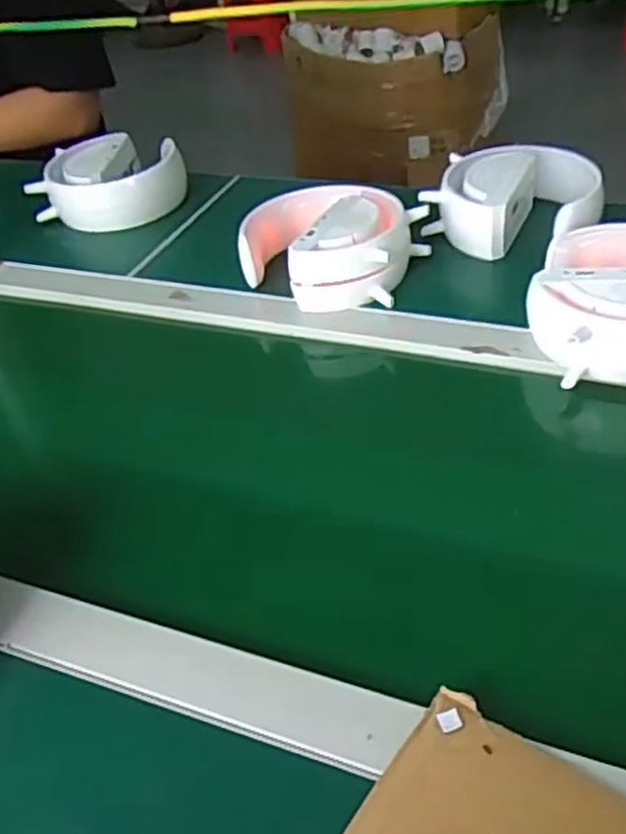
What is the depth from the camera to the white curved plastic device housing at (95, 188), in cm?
90.3
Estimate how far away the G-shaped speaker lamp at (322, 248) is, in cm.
69.4
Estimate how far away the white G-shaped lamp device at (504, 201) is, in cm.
73.4
